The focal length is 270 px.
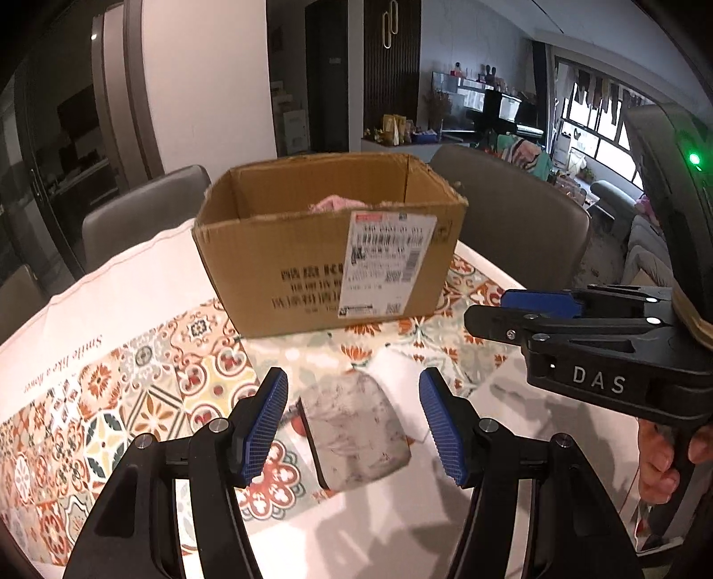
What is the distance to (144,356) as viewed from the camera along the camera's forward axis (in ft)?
0.879

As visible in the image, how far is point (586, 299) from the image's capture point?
11.1cm

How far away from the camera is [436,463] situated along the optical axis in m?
0.200

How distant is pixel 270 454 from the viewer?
0.675 feet

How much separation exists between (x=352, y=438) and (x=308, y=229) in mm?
170

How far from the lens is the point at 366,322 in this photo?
11.87 inches

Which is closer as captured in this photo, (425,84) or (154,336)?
(154,336)

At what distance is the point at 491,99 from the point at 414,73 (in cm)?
129.7

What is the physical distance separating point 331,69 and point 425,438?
3176 mm

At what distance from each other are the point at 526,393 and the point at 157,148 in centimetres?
147.0

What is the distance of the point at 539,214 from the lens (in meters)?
0.354

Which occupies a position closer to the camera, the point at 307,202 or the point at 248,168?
the point at 248,168

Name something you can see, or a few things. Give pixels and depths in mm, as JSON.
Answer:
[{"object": "open cardboard box", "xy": [285, 263], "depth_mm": 220}]

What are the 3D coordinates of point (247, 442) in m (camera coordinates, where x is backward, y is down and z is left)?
(-0.072, 0.043, 0.032)

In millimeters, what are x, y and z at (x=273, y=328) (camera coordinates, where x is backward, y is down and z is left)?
(-282, 27, 85)

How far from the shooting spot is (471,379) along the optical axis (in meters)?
0.257

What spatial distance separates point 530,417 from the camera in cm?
22.1

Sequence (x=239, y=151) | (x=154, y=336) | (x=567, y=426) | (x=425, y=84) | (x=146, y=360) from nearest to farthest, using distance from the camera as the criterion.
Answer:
(x=567, y=426)
(x=146, y=360)
(x=154, y=336)
(x=239, y=151)
(x=425, y=84)
